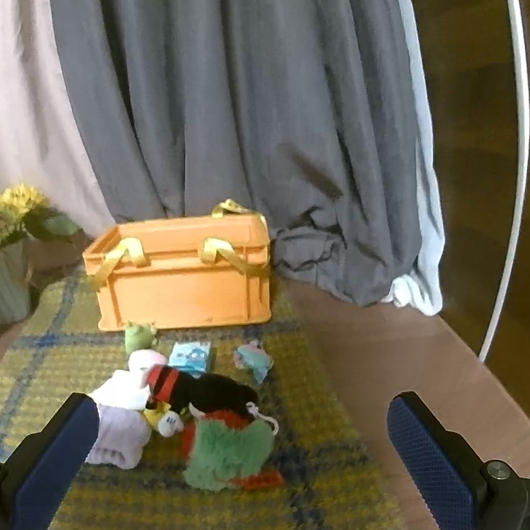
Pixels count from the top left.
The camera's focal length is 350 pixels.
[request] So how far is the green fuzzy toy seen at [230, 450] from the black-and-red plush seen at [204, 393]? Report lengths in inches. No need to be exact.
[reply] I get 3 in.
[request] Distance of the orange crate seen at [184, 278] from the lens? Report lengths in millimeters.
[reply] Around 531 mm.
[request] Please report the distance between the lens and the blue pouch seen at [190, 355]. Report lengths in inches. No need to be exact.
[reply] Roughly 18 in from the viewpoint.
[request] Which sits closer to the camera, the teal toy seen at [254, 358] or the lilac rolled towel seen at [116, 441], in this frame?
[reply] The lilac rolled towel, I think.
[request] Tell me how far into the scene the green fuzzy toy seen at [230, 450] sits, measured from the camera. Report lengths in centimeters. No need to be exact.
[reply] Maybe 28 cm.
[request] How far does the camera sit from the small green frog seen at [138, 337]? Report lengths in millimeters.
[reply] I'd say 487 mm.
